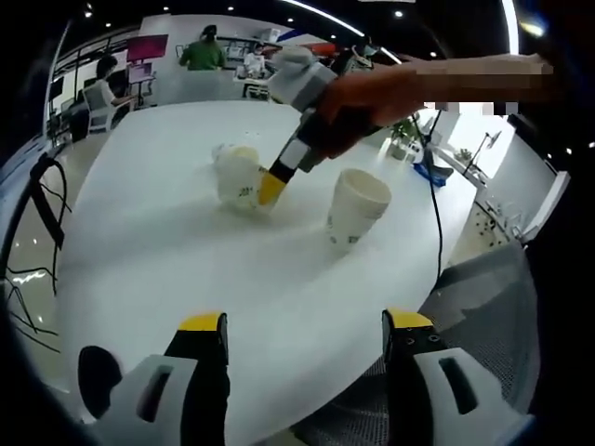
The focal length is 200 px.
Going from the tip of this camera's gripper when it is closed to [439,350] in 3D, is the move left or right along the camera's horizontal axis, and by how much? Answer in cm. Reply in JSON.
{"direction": "right", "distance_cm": 6.0}

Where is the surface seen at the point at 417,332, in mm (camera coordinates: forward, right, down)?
(73, 56, 53)

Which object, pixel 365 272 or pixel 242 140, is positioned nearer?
pixel 365 272

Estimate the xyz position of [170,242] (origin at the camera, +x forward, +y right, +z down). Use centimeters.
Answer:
(22.0, -17.6, 2.5)

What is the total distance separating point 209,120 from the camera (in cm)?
58.8

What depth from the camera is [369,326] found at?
21.0 cm

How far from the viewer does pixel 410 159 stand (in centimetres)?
82.7

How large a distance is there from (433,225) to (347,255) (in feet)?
1.07

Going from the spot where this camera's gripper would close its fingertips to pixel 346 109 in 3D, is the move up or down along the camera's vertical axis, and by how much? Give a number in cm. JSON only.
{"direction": "up", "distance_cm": 17.3}

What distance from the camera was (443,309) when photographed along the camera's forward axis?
12.69 inches

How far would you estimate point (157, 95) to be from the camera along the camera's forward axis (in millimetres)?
641

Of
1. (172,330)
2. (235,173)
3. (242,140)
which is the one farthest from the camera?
(242,140)

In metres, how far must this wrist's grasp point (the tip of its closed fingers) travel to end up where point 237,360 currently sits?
0.10

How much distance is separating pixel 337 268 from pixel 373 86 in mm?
229

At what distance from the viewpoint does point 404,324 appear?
0.270 feet

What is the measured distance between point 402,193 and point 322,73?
453 mm

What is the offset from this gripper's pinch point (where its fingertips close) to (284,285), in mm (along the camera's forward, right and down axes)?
(102, -18, 24)

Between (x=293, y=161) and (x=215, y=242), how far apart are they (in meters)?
0.14

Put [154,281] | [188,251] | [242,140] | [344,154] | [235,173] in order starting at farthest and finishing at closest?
[344,154]
[242,140]
[235,173]
[188,251]
[154,281]

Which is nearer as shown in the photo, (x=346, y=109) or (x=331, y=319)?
(x=346, y=109)

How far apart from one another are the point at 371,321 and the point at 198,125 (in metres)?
0.70

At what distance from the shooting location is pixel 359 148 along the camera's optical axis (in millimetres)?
725

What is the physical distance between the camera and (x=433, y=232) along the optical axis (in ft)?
1.36

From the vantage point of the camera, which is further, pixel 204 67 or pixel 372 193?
pixel 204 67

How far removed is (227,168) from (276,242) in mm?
127

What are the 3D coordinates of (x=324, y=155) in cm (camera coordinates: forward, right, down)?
(22.3, 2.7, -8.0)

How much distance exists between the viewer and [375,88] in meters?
0.15
